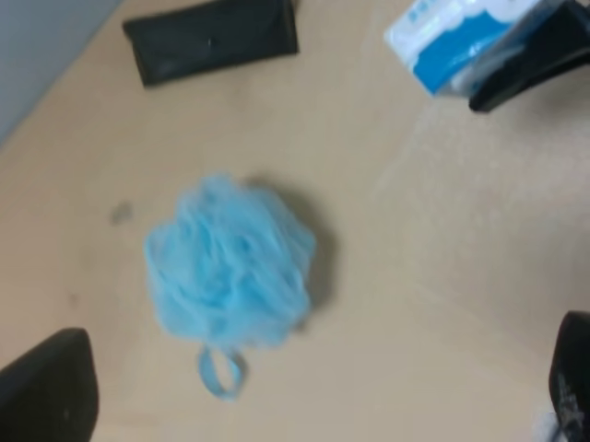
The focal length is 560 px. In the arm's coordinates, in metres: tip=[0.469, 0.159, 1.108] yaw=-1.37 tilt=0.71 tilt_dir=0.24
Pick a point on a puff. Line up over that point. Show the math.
Puff: at (231, 262)
Going straight down, the gripper lands at: (320, 389)
Gap right in the picture ≈ -0.064 m
Gap up in the picture ≈ 0.088 m
Picture right, in the arm's axes = (cos(yaw), sin(yaw)) = (cos(-1.37), sin(-1.37)) = (0.199, -0.980)
Picture up, in the arm's axes = (-sin(yaw), cos(yaw)) = (0.980, 0.199)
Move = gap right · picture right + gap up · picture up = -0.064 · (0.199, -0.980) + 0.088 · (0.980, 0.199) = (0.074, 0.080) m
New position = tip + move = (0.469, 0.159) + (0.074, 0.080) = (0.543, 0.239) m
Length of the move = √(0.074² + 0.080²) = 0.109 m
Already lined up (within 0.02 m)? 0.109 ≥ 0.02, so no
